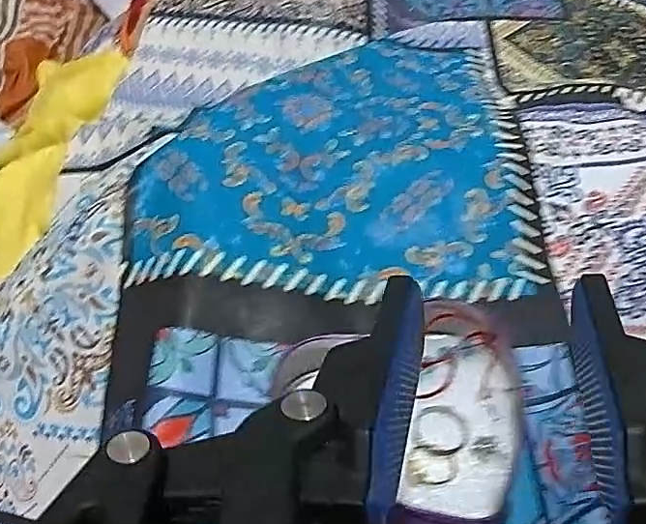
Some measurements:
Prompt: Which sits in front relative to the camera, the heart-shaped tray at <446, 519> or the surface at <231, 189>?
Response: The heart-shaped tray at <446, 519>.

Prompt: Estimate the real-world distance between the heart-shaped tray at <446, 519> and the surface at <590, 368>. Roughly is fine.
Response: Approximately 5 inches.

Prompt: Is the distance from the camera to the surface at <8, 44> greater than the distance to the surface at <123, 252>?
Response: Yes.

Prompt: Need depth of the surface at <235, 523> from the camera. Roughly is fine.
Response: Approximately 3 inches.

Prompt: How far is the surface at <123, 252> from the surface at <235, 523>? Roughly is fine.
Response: Approximately 10 inches.

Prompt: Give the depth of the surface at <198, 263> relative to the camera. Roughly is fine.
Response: Approximately 11 inches.

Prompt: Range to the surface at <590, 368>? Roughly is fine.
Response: Approximately 4 inches.

